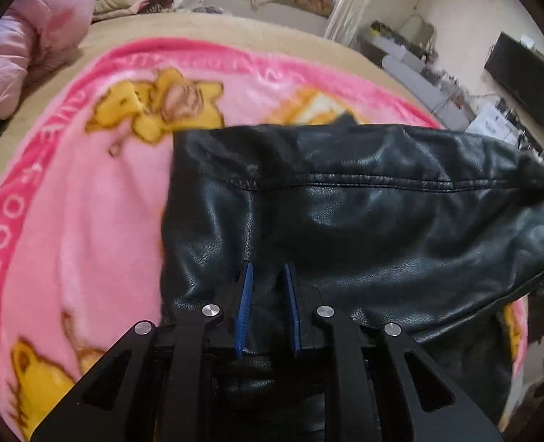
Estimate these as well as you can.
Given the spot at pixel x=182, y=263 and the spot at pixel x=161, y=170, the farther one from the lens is the spot at pixel x=161, y=170.
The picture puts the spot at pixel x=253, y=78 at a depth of 0.34 m.
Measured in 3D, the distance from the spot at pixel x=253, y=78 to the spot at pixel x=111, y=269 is 0.37 m.
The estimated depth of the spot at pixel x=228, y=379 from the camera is 0.09 m.
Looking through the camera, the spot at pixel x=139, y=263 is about 0.13 m away.
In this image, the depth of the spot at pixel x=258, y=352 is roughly 0.09 m.
